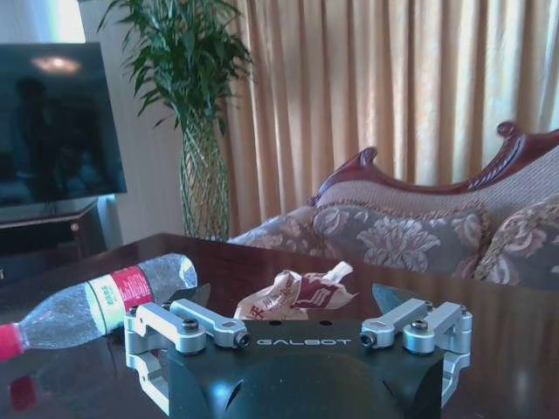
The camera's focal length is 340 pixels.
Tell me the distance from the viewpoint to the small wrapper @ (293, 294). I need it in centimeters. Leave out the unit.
32
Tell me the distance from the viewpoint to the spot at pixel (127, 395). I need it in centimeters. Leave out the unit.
29
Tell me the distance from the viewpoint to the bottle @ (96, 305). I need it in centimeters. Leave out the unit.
36
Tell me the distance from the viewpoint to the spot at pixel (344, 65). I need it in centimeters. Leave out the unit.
217
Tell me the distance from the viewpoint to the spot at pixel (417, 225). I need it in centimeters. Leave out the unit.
137
